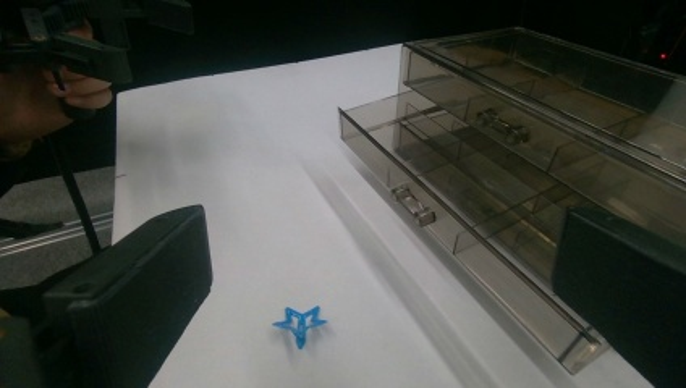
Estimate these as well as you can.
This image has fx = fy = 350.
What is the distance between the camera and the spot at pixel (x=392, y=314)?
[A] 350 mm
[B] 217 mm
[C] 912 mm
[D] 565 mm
B
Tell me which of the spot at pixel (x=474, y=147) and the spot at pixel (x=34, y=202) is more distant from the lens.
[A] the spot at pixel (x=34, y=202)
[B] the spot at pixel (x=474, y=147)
A
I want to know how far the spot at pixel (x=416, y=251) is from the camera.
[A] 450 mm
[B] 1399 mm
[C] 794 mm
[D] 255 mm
D
